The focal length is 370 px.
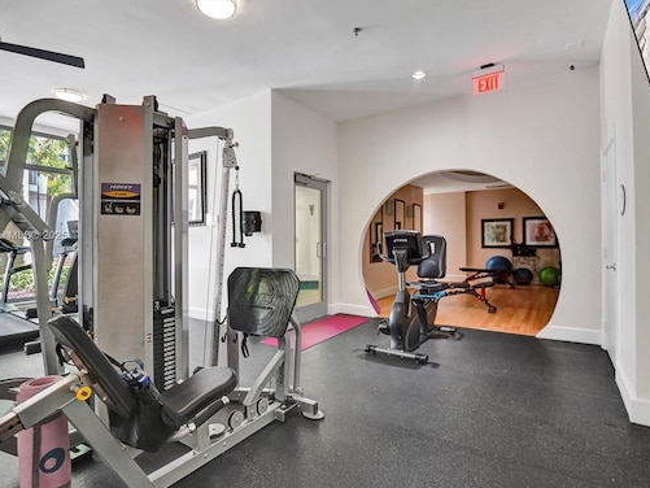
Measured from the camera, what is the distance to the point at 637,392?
2407 mm

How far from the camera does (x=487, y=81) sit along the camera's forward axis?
4.10 m

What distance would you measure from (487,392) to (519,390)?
0.27 meters

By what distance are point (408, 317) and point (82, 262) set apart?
9.38ft

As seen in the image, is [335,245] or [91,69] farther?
[335,245]

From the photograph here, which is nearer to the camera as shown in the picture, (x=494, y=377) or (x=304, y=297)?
(x=494, y=377)

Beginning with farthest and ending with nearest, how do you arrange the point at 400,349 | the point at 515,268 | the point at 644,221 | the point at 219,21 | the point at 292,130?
the point at 515,268
the point at 292,130
the point at 400,349
the point at 219,21
the point at 644,221

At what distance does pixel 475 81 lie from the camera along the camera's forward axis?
4171 millimetres

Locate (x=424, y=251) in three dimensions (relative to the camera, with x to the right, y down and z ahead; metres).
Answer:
(1.10, 0.08, 4.13)

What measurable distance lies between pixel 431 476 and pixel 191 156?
201 inches

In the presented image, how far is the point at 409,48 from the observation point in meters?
3.59

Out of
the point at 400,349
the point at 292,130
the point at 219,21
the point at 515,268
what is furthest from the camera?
the point at 515,268

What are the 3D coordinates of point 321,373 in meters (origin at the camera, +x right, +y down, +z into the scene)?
(-0.04, 1.16, 3.35)

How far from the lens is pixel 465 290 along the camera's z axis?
18.8 feet

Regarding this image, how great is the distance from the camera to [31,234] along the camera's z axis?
6.40 ft

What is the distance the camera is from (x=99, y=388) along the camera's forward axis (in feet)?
4.86

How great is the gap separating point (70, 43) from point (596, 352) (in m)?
5.96

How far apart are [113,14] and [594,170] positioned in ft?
16.1

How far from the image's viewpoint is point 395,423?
96.3 inches

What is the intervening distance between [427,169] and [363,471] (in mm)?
4013

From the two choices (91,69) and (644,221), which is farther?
(91,69)

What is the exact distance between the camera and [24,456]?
56.2 inches

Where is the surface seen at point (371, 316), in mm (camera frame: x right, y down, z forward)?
(684, 1061, 5507)
